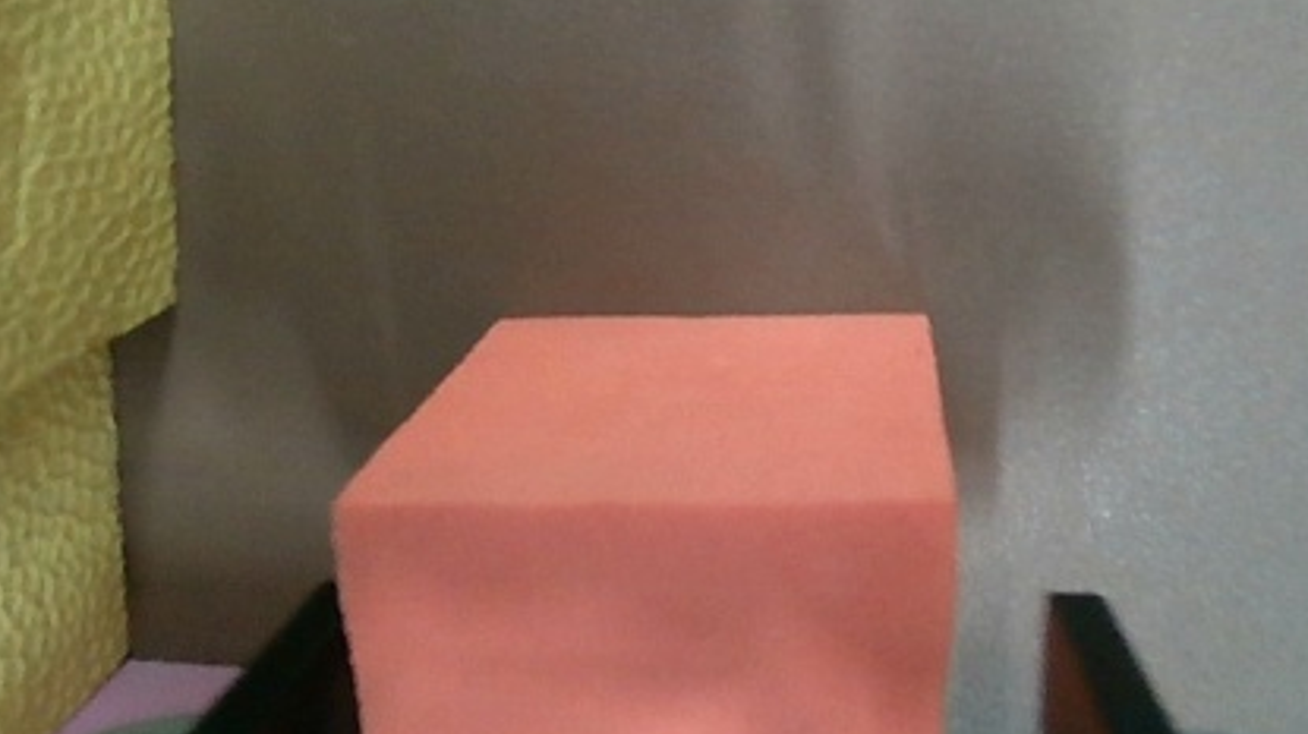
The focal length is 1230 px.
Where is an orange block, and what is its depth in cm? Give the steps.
Location: (650, 549)
Edge pixels: (348, 630), (950, 630)
Apparent size = 950 − 348 = 602 px
True size ≈ 5.8 cm
Distance = focal length × true size ÷ apparent size = 1230 × 5.8 ÷ 602 = 11.9 cm
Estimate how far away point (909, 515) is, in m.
0.113
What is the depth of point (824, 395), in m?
0.140
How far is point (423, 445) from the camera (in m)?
0.128
